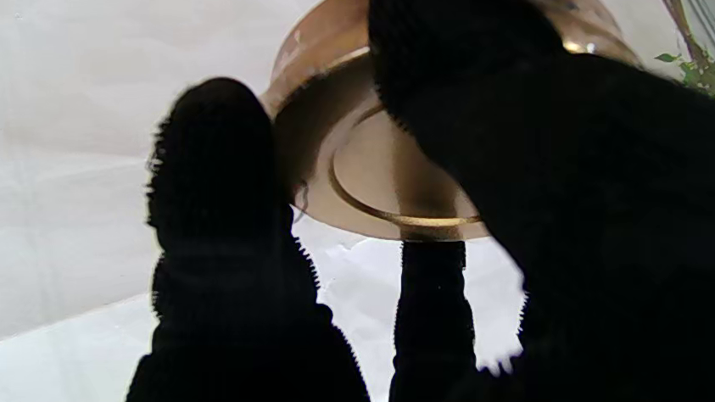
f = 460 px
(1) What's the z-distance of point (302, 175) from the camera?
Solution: 11.7 cm
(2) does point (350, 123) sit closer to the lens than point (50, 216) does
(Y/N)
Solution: Y
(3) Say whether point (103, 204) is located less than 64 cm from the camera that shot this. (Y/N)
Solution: Y
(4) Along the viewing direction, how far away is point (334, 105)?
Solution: 10.1 cm
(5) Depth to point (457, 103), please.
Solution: 7.1 cm
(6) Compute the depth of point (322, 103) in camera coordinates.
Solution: 10.1 cm
